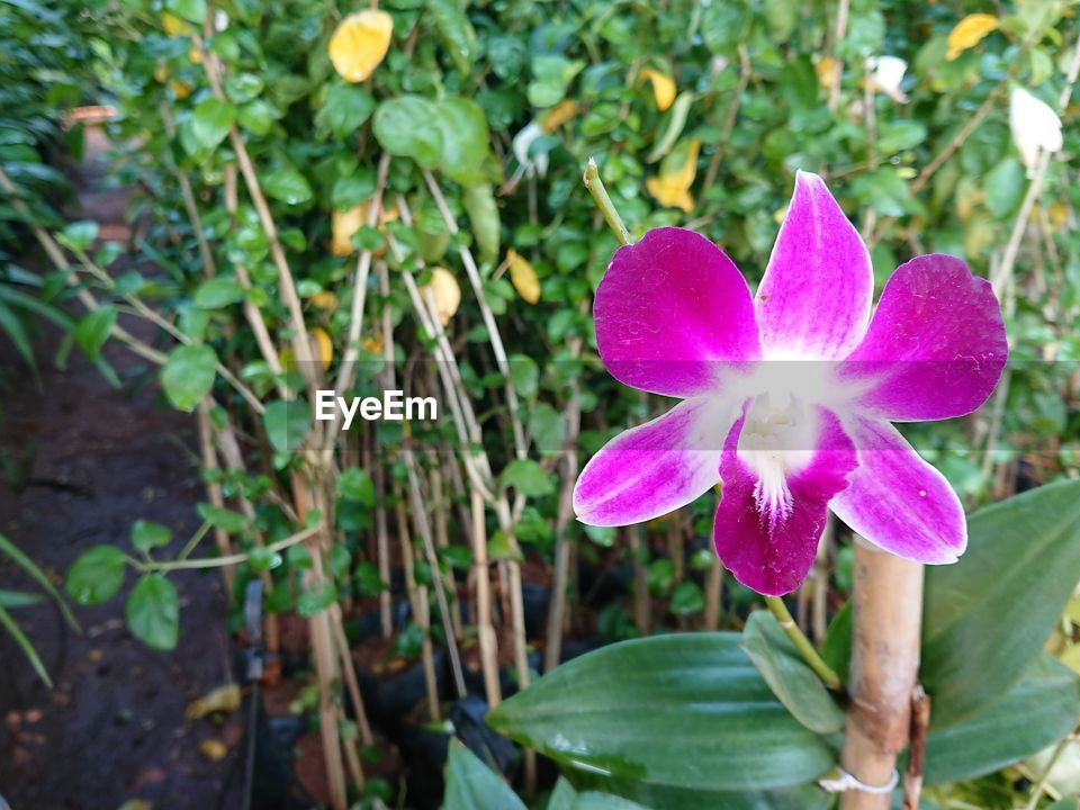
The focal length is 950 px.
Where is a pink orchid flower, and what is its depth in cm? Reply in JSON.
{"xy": [790, 393], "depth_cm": 14.6}
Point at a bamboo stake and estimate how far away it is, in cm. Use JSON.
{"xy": [882, 669], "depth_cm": 21.5}
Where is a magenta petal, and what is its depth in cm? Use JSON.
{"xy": [774, 531], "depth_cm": 13.9}
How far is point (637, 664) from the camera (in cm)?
25.0
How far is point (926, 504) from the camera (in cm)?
14.9
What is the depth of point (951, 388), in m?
0.139
